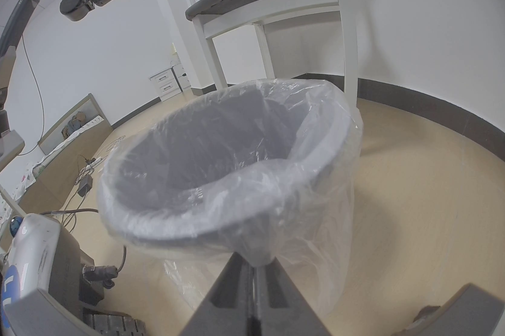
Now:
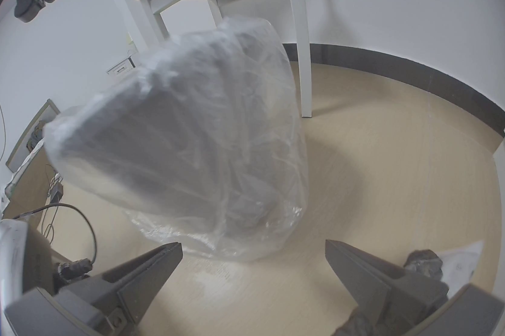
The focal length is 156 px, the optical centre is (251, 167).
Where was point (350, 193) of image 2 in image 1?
[379, 244]
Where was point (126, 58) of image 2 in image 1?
[169, 68]
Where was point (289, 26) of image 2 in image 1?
[334, 59]
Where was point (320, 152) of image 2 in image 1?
[355, 197]
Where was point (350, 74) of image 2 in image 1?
[389, 112]
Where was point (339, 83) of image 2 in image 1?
[378, 122]
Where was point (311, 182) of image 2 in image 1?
[344, 228]
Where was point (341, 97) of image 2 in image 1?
[379, 139]
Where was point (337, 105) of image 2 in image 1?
[375, 147]
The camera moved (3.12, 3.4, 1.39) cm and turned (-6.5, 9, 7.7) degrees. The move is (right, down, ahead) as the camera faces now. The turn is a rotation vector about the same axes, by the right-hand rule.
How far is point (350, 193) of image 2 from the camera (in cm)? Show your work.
In image 1: (379, 244)
Lens distortion: too large to triangulate
Estimated depth ≈ 23.6 cm
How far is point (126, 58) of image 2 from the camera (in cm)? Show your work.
In image 1: (169, 68)
Lens distortion: too large to triangulate
Estimated depth ≈ 162.1 cm
